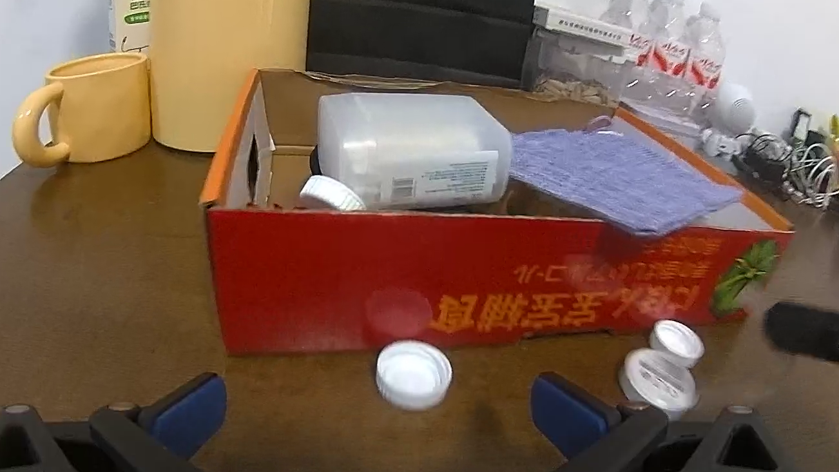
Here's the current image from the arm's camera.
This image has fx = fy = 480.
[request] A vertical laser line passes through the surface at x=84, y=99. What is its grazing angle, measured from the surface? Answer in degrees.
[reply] 2°
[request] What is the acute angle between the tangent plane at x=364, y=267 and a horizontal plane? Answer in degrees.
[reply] 87°
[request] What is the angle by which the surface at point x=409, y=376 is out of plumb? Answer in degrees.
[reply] 82°
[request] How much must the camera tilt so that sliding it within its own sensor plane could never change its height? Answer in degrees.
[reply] 60°
